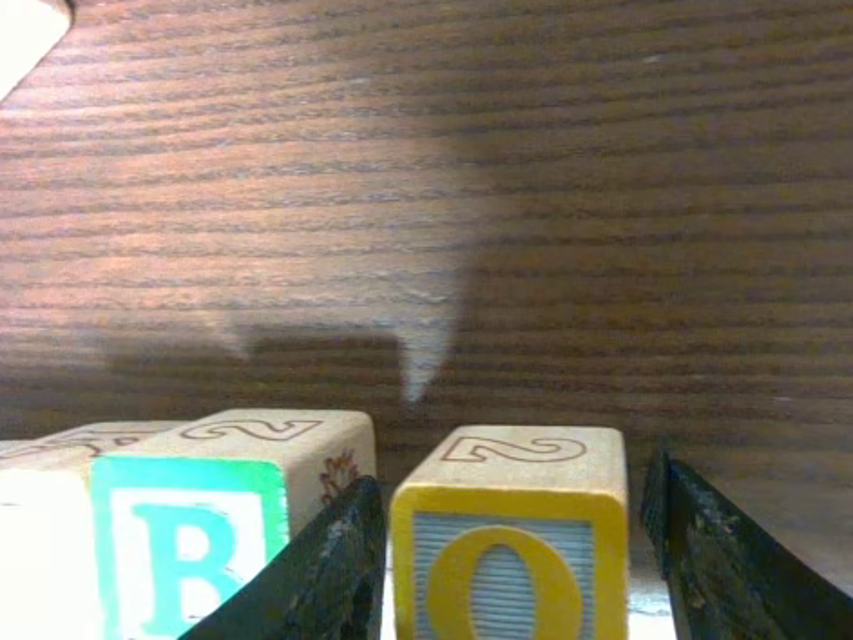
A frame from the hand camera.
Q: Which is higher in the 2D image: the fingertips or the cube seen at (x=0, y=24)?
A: The cube seen at (x=0, y=24).
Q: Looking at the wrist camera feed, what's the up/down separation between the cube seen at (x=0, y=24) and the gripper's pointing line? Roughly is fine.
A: 7 centimetres up.
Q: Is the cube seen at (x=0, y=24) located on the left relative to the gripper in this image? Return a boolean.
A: True
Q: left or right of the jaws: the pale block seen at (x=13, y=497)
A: Left.
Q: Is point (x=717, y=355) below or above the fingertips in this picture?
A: Above.
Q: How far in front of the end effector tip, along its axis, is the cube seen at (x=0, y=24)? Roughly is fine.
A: Approx. 4 centimetres.
